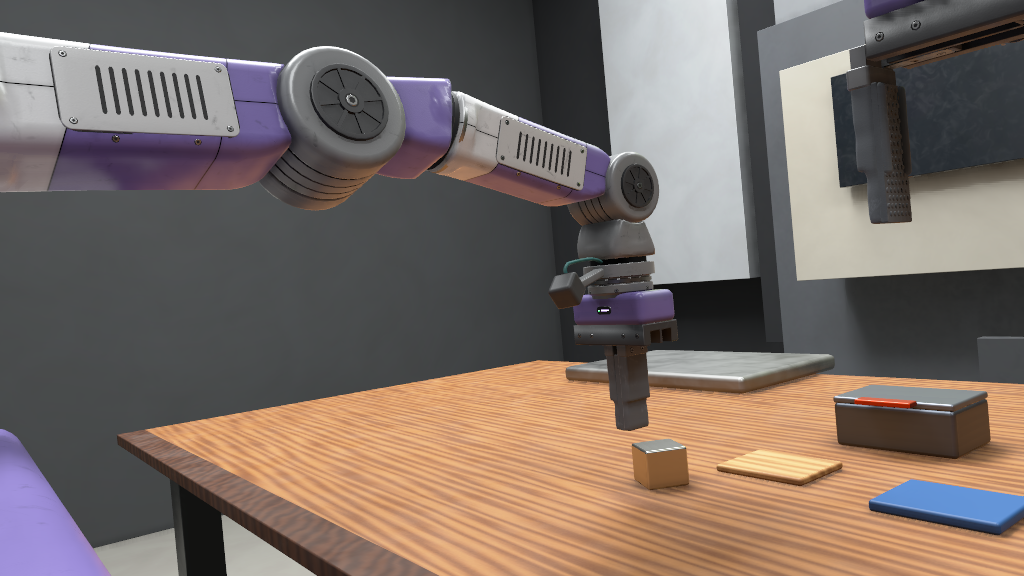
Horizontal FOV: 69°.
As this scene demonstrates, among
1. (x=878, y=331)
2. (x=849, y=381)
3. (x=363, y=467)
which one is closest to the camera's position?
(x=363, y=467)

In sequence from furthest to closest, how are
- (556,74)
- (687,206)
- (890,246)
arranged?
(556,74), (687,206), (890,246)

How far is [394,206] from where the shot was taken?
13.558ft

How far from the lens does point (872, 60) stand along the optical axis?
38.6cm

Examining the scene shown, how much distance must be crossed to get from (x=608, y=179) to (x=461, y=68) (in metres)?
3.98

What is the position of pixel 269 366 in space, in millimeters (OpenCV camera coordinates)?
(-1202, 389, 3665)

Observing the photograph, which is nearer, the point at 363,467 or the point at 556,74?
the point at 363,467

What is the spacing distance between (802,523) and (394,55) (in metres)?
3.97

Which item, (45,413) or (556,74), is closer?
(45,413)

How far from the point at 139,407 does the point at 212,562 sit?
2216mm

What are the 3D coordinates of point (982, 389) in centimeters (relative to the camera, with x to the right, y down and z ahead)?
(70.2, 15.1, 110.3)

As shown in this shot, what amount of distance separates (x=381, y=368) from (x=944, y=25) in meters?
3.84

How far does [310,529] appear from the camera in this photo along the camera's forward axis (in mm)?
717

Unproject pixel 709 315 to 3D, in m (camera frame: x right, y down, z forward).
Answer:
(1.040, 0.145, 3.891)

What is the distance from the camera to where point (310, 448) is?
1.11m

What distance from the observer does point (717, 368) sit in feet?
4.45

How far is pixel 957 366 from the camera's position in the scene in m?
2.35

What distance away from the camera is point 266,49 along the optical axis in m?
3.73

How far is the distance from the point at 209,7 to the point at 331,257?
133.8 centimetres

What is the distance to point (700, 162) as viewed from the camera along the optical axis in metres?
3.56

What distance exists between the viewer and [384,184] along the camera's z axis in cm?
410.1

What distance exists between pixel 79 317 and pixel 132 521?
3.041 ft

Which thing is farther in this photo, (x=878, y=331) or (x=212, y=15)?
(x=212, y=15)
